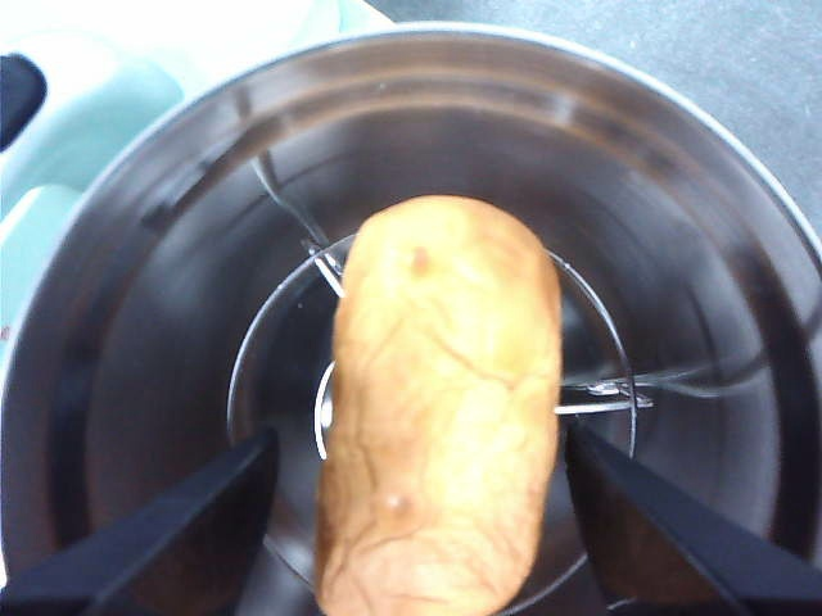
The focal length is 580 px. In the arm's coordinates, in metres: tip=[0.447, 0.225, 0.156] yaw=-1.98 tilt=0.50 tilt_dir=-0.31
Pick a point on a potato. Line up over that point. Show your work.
Potato: at (438, 467)
Going straight down, the gripper lands at: (426, 445)
Offset right in the image ≈ 0.003 m
Offset up in the image ≈ -0.002 m
Image right, in the arm's axes = (cos(yaw), sin(yaw)) = (cos(-1.98), sin(-1.98)) = (-0.398, -0.917)
Image up, in the arm's axes = (-sin(yaw), cos(yaw)) = (0.917, -0.398)
Move = offset right × image right + offset up × image up = 0.003 × (-0.398, -0.917) + (-0.002) × (0.917, -0.398) = (-0.003, -0.002) m
Goal = tip + move = (0.447, 0.225) + (-0.003, -0.002) = (0.444, 0.223) m
Length of the move = √((-0.003)² + (-0.002)²) = 0.004 m
Lined up before moving (within 0.02 m)? 0.004 < 0.02, so yes
